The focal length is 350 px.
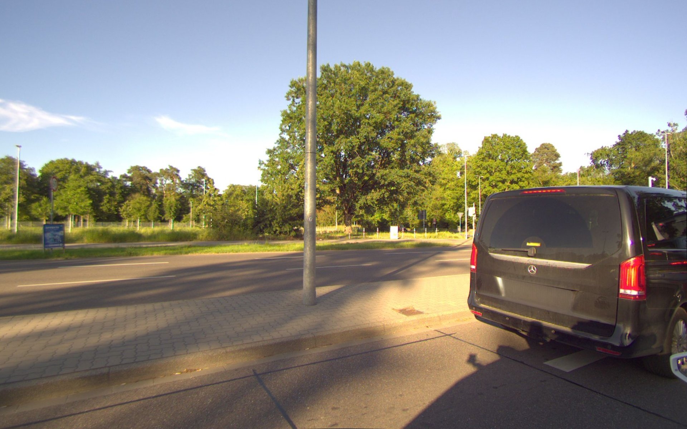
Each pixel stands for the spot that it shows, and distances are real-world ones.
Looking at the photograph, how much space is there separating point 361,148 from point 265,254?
28208mm

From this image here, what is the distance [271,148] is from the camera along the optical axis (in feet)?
149

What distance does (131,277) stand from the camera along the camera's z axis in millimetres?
8064

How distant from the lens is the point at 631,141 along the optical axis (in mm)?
75674

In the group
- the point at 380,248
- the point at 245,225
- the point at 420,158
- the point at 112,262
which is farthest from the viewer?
the point at 420,158

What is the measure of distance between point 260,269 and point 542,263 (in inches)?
296

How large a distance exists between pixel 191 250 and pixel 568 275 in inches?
598

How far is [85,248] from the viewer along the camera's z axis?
49.0 ft

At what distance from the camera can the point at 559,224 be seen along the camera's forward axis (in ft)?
11.4

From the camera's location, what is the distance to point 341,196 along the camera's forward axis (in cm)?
4068

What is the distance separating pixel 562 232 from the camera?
11.4 feet

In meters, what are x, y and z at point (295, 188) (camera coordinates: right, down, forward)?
(-3.94, -2.13, 27.23)

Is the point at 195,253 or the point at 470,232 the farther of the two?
the point at 195,253

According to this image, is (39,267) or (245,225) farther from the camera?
(245,225)

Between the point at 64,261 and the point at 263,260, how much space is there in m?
6.28

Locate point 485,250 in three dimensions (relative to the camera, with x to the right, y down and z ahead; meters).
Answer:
(1.63, 0.38, 4.13)

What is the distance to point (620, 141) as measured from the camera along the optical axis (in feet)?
252

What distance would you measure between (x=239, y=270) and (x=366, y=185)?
42.5 m

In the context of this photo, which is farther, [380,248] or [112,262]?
[380,248]

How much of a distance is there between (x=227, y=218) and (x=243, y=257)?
1433cm

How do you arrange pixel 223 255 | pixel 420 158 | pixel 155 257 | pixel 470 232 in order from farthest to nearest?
pixel 420 158, pixel 223 255, pixel 155 257, pixel 470 232

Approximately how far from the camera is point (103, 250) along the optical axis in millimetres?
14204

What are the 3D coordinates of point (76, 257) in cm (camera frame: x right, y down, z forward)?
(-965, 139, 1261)
